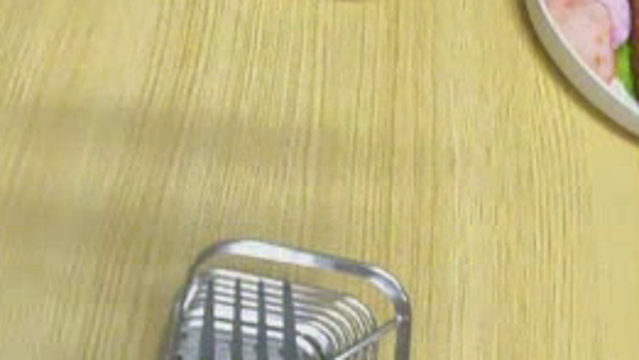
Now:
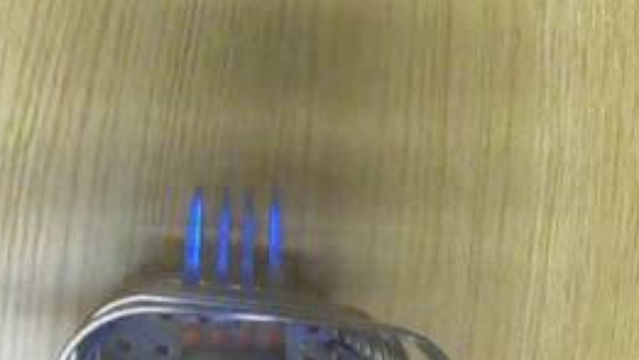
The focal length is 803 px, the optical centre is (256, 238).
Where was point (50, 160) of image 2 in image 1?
[130, 243]
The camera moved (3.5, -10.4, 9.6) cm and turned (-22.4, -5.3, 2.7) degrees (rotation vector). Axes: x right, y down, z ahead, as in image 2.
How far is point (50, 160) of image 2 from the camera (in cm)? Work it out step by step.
Same point in image 1: (130, 243)
Lens distortion: too large to triangulate
Estimated depth ≈ 23.4 cm
